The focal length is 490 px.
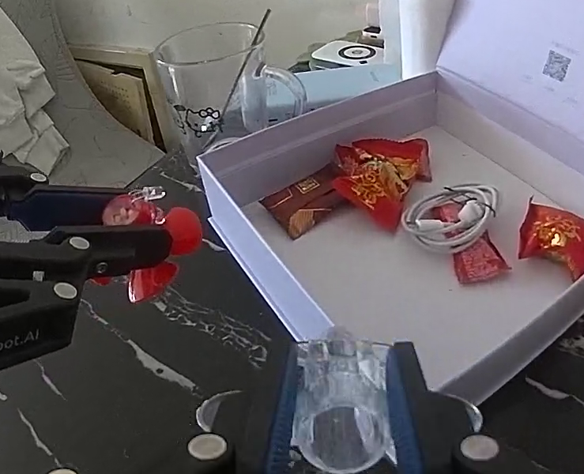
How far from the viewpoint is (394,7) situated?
1.381 ft

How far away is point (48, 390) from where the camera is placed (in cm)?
26.5

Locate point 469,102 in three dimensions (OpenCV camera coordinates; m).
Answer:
(0.144, -0.110, 0.367)

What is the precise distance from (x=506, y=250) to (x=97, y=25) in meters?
0.993

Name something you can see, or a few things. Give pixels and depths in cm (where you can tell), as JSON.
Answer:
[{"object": "red plastic fan-shaped toy", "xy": [187, 230], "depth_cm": 20.1}, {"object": "glass mug", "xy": [215, 82]}, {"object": "coiled white cable", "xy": [448, 216]}, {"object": "open white box", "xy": [254, 224]}, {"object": "clear plastic fan-shaped toy", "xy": [341, 390]}]

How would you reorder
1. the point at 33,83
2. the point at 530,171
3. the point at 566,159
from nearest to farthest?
the point at 566,159, the point at 530,171, the point at 33,83

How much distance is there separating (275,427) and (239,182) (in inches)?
10.87

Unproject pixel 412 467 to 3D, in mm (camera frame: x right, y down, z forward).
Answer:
(20, 40, 75)

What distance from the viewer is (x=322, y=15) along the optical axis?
0.635m

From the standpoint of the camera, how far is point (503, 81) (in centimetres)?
33.1

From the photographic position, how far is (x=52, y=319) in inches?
4.74

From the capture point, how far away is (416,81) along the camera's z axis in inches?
15.00

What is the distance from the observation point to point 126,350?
0.283 meters

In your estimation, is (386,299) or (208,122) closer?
(386,299)

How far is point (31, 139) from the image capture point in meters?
0.827

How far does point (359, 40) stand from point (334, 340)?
0.496m

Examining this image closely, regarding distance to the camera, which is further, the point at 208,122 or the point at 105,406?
the point at 208,122

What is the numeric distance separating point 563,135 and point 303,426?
288 mm
